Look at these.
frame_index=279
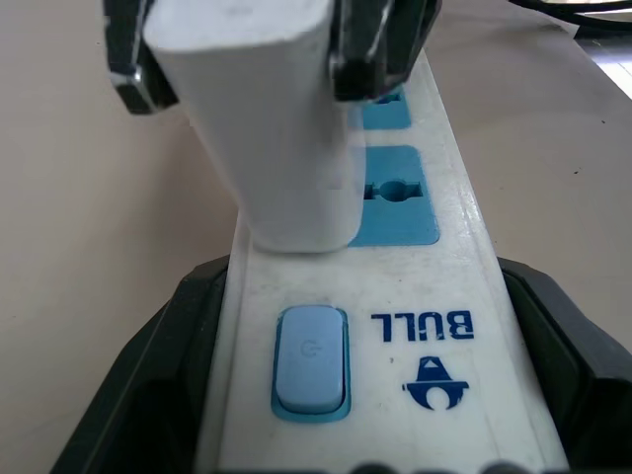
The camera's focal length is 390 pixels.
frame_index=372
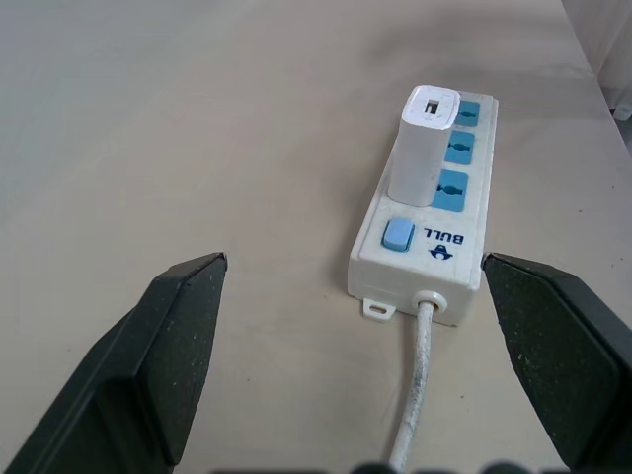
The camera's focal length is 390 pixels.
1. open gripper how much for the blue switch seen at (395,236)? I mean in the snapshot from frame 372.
About 1.2 cm across.
